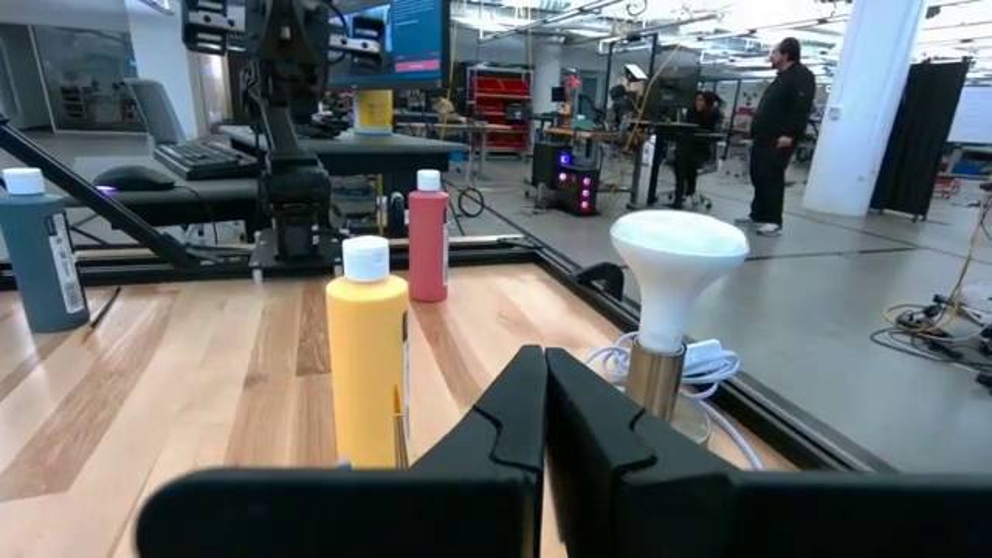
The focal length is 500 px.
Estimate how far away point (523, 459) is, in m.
0.06
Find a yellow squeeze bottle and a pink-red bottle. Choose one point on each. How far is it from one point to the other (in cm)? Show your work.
Yellow squeeze bottle: pixel (369, 357), depth ≈ 31.0 cm
Pink-red bottle: pixel (428, 234), depth ≈ 62.2 cm
Difference across the image ≈ 10.5 cm
Depth difference = 62.2 − 31.0 = 31.2 cm
Total distance = √(difference across the image² + depth difference²) = √(10.5² + 31.2²) = 32.9 cm
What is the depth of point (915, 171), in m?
5.22
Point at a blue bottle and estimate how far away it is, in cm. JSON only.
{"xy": [39, 248], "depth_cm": 49.1}
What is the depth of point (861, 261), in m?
4.23
